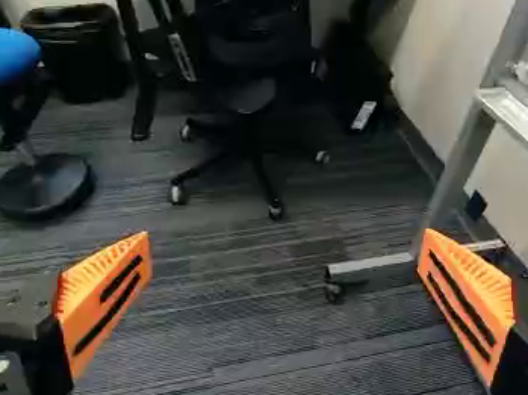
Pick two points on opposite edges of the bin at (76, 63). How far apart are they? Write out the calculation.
Real size ≈ 45.1 cm
Endpoints: (65, 6), (85, 103)
Size in the image = √((85 − 65)² + (103 − 6)²) = 99 px
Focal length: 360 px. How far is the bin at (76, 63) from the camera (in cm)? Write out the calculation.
Depth = focal length × real size / size in the image = 360 × 45.1 / 99 = 164.0 cm
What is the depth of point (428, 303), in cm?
104.4
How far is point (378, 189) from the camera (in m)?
1.396
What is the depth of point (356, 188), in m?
1.401
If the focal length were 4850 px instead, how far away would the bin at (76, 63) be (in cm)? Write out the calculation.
Depth = focal length × real size / size in the image = 4850 × 45.1 / 99 = 2209.4 cm
